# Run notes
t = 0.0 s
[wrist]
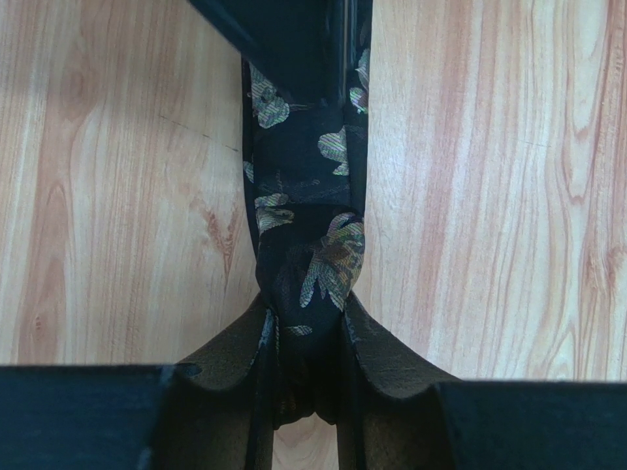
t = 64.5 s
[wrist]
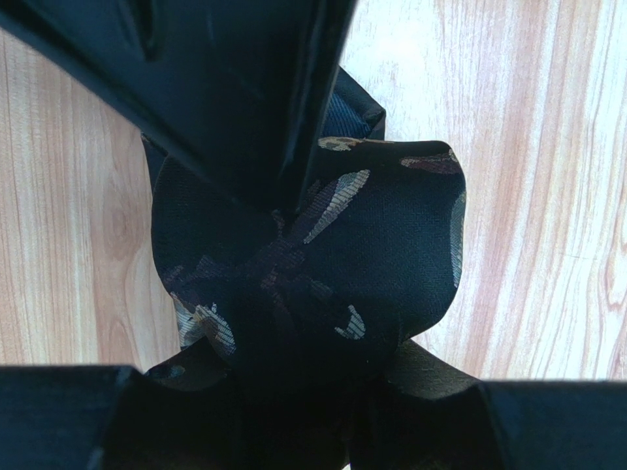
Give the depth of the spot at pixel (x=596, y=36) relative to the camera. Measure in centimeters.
That's 14.2 centimeters.
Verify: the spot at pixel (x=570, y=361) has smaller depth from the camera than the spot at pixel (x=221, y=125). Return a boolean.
false
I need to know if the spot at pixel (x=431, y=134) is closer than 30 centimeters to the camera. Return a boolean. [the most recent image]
true
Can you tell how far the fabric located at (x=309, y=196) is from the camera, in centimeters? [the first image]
Estimated at 14.6 centimeters.
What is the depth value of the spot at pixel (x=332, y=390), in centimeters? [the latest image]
I'd say 8.1 centimeters.
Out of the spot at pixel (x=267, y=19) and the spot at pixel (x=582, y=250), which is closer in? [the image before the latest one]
The spot at pixel (x=267, y=19), by the look of it.
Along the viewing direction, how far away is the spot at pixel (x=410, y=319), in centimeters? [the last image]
Depth: 8.0 centimeters.
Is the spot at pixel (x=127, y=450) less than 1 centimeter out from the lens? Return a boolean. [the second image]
false
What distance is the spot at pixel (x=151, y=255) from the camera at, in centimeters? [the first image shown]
About 15.4 centimeters.
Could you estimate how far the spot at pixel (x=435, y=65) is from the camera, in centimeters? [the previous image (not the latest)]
The spot at pixel (x=435, y=65) sits about 15.7 centimeters away.
